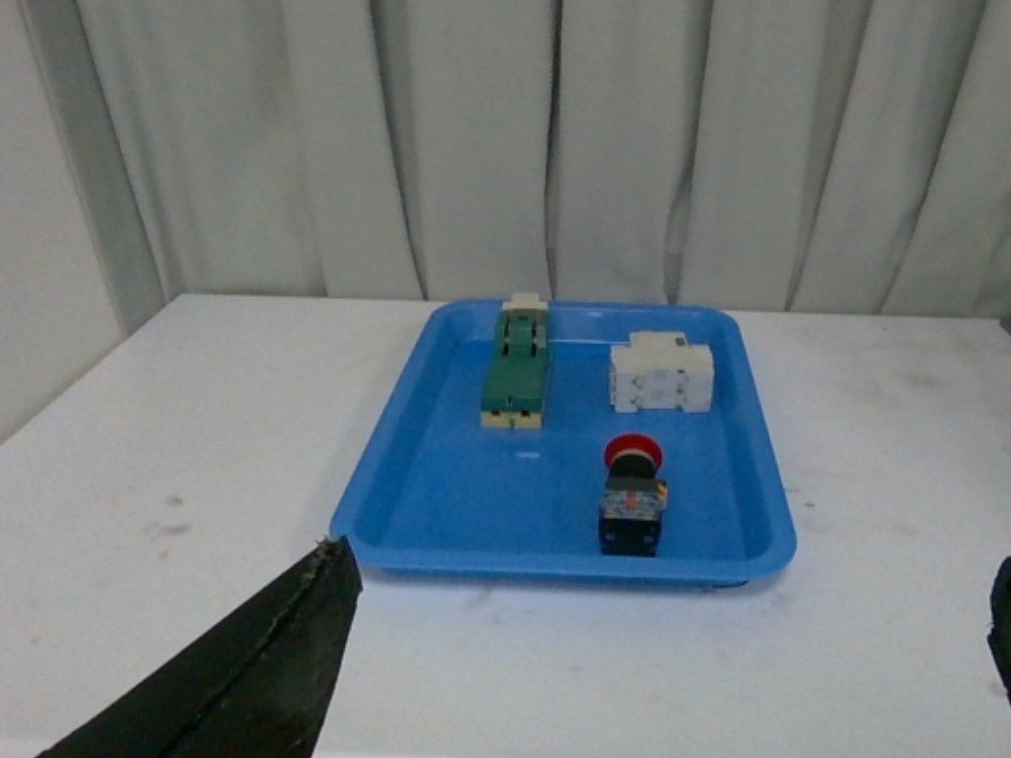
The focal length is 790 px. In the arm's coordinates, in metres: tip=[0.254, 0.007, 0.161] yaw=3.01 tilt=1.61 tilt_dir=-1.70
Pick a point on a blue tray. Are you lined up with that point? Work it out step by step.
Blue tray: at (448, 495)
Going straight down, the gripper lands: below the image
Error right in the image ≈ -0.096 m
Error up in the image ≈ 0.341 m
Image right, in the arm's axes = (cos(yaw), sin(yaw)) = (cos(3.01), sin(3.01)) = (-0.991, 0.131)
Image up, in the arm's axes = (-sin(yaw), cos(yaw)) = (-0.131, -0.991)
Move = error right × image right + error up × image up = -0.096 × (-0.991, 0.131) + 0.341 × (-0.131, -0.991) = (0.050, -0.351) m
Goal = tip + move = (0.254, 0.007) + (0.050, -0.351) = (0.304, -0.344) m
Distance to move = √(0.050² + (-0.351)²) = 0.355 m
Lined up (within 0.02 m)? 0.355 ≥ 0.02, so no
